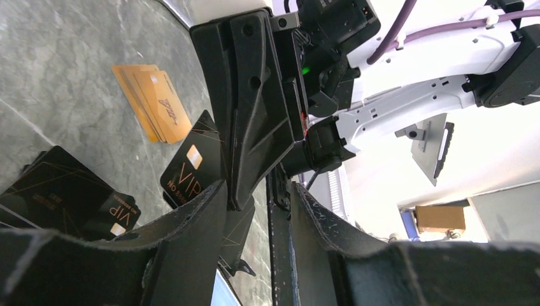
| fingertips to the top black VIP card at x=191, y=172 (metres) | 0.036 |
